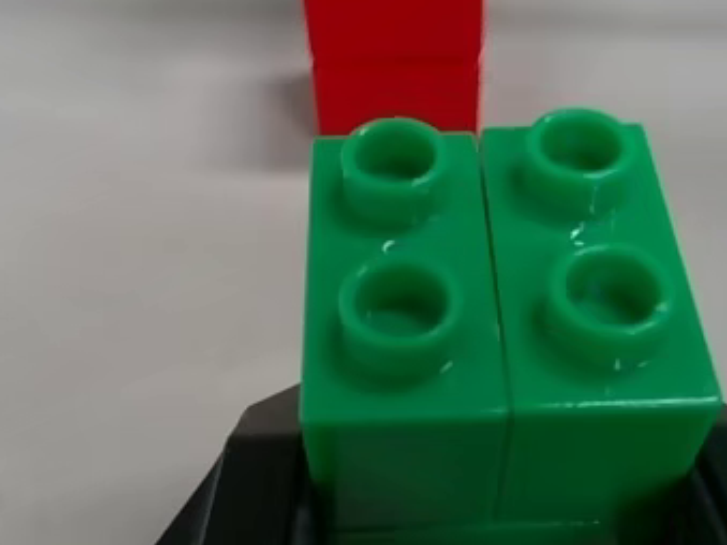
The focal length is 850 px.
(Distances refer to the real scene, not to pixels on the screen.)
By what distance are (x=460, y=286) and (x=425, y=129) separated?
18mm

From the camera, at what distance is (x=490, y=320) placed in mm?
72

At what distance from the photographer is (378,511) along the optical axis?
75 mm

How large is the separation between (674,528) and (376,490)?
27 millimetres

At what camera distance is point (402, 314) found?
73 millimetres

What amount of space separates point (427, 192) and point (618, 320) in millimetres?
21

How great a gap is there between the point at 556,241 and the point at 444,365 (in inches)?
0.67

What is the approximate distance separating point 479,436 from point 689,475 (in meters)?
0.020

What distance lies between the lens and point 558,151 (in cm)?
8.4

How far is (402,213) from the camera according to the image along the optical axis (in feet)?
0.258

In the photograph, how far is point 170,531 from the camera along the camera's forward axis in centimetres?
6.9

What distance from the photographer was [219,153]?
0.178 m

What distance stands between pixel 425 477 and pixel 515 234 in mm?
24

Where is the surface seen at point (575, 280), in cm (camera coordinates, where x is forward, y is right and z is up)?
(7.1, 1.8, -0.1)

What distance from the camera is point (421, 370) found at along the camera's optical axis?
0.067 metres

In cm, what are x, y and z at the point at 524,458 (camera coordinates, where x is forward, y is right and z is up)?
(6.9, 1.3, -1.6)

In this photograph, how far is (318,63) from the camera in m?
0.161

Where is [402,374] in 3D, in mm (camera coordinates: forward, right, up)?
(68, 3, -8)
